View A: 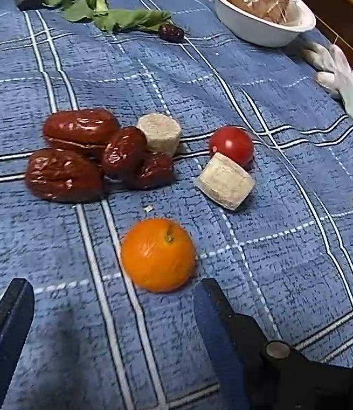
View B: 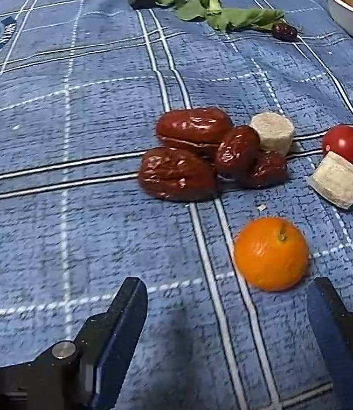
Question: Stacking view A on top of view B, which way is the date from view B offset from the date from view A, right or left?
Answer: right

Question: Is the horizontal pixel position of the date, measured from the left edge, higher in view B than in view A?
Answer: yes

